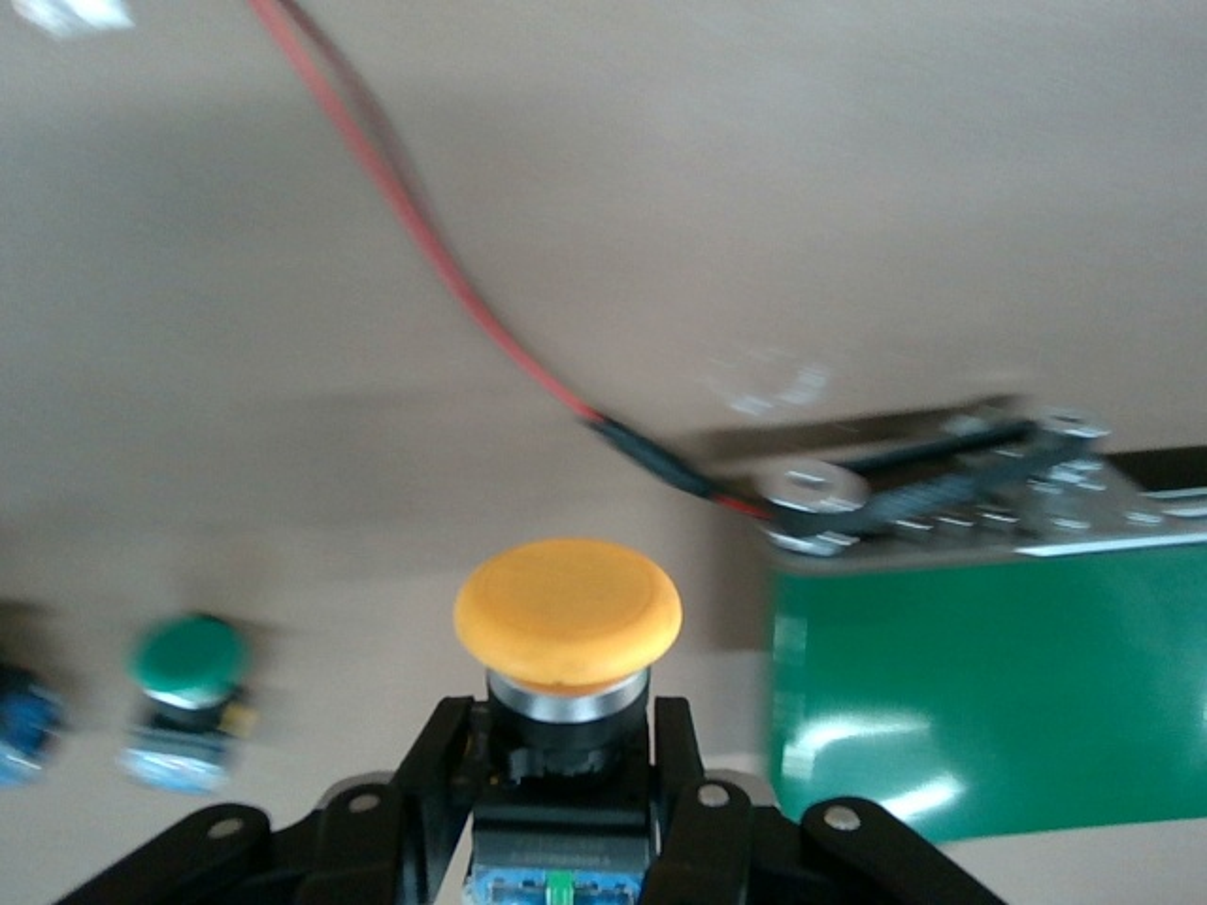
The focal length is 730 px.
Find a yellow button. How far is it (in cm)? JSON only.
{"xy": [562, 613], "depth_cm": 13.0}
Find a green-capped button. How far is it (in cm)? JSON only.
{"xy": [185, 664], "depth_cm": 29.4}
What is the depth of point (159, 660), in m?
0.292
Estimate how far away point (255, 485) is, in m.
0.282
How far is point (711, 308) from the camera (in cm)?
25.9
